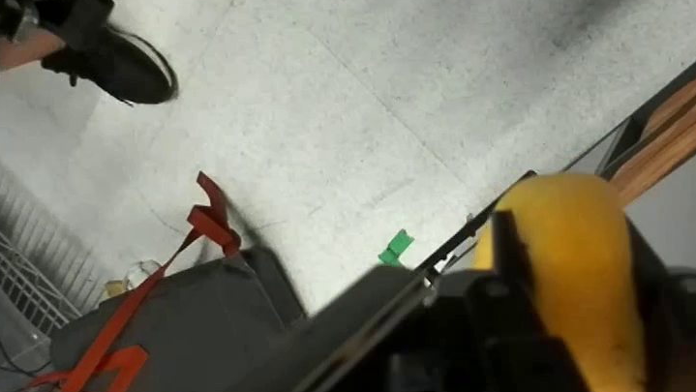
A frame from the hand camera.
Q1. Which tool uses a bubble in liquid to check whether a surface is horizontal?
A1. A spirit level

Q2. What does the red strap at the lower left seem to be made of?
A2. Woven fabric webbing

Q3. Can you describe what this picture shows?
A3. A tilted view looks down at a pale speckled floor, with a dark shoe at the upper left, a grey item with red straps at the lower left, a small green piece near the middle, and a rounded yellow-orange object by the dark gripper at the lower right.

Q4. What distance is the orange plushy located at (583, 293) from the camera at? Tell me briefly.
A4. Close to 0.132 m.

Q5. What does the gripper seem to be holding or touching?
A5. A soft, rounded yellow-orange object

